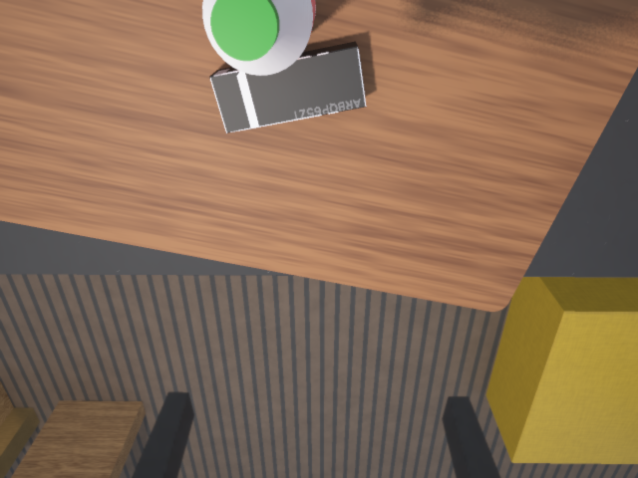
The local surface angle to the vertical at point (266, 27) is 90 degrees.
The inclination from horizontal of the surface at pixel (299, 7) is 62 degrees.
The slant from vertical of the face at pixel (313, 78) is 90 degrees.
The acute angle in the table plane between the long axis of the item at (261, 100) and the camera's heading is 78 degrees.
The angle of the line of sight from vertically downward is 30 degrees.
